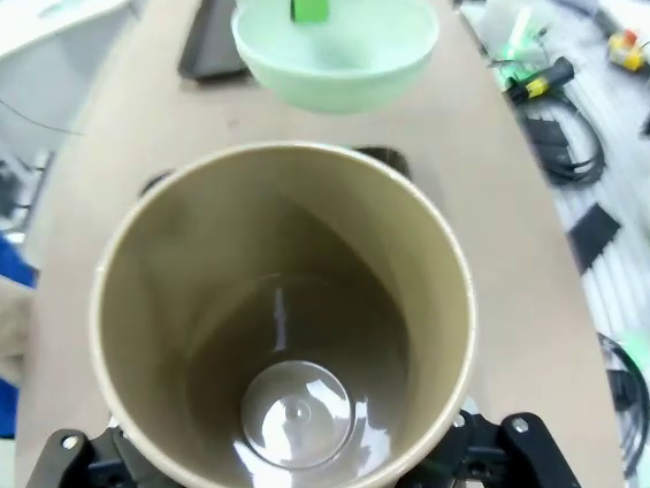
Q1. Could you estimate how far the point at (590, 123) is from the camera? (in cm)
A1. 65.1

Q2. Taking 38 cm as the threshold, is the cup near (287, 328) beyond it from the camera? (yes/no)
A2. No.

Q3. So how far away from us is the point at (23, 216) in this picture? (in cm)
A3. 152.7

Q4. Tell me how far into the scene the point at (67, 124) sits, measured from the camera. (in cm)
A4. 176.1

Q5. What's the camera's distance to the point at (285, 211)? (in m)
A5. 0.130

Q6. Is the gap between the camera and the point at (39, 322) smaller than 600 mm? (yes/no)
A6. Yes.

